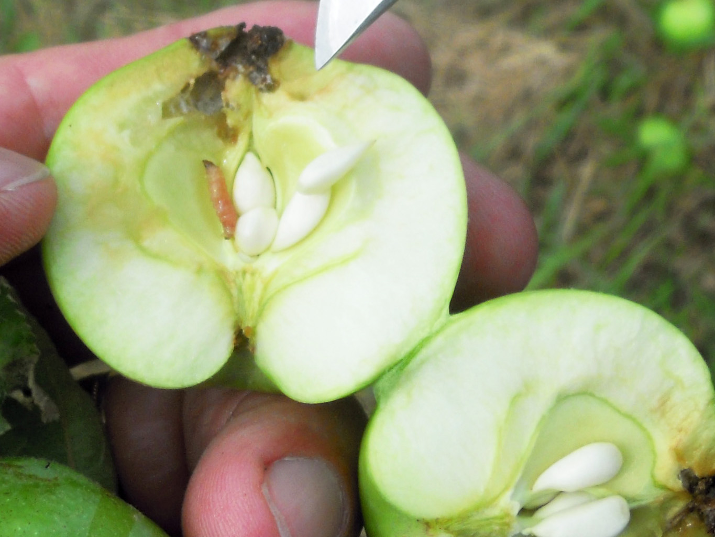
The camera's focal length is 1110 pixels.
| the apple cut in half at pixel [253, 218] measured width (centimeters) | 5 |
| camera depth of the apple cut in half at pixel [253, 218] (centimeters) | 13 |
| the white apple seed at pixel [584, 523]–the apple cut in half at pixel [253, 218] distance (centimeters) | 5 |
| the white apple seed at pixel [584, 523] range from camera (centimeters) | 12 |
